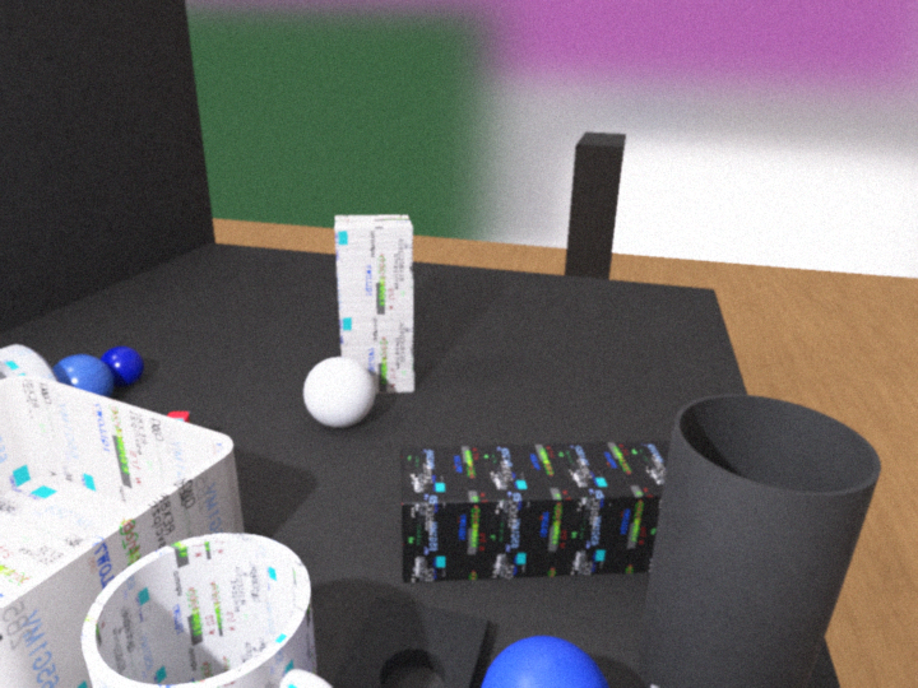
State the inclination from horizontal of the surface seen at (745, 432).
about 90°
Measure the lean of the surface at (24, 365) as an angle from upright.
about 56°
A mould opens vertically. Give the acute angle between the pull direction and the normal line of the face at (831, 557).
about 89°
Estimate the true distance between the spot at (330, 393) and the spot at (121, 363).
about 24.7 cm
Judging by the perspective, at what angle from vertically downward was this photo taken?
about 67°
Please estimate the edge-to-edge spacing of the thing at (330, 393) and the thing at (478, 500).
about 13.0 cm
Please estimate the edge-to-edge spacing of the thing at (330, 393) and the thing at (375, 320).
about 2.3 cm
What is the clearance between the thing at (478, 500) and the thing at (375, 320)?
about 21.3 cm
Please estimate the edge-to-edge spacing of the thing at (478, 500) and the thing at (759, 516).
about 4.2 cm
